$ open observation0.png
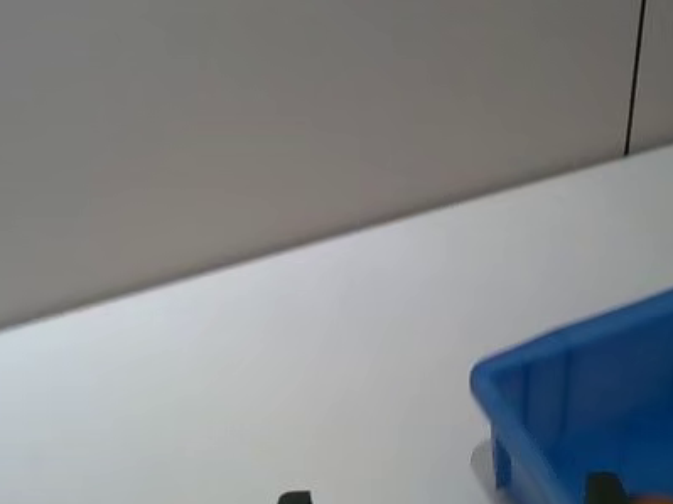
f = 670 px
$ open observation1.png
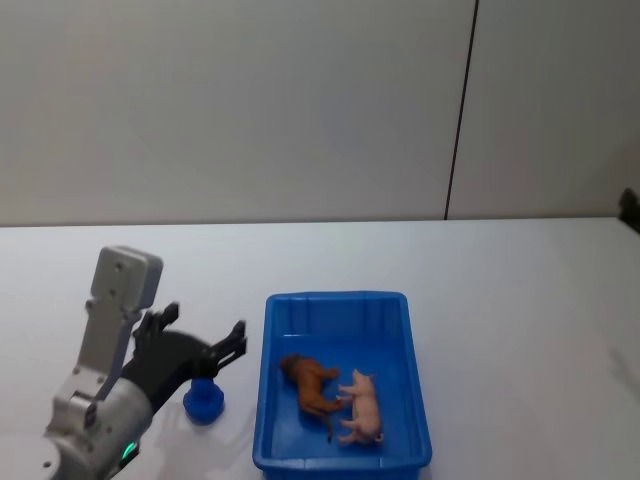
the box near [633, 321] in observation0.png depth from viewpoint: 308 millimeters.
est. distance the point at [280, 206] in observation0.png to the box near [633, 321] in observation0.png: 292 millimeters.
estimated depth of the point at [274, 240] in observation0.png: 535 millimeters.
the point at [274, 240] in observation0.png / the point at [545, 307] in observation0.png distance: 219 millimeters.
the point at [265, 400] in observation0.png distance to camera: 402 millimeters.
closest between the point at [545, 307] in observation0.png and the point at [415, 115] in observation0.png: The point at [545, 307] in observation0.png.
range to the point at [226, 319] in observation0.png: 466 millimeters.
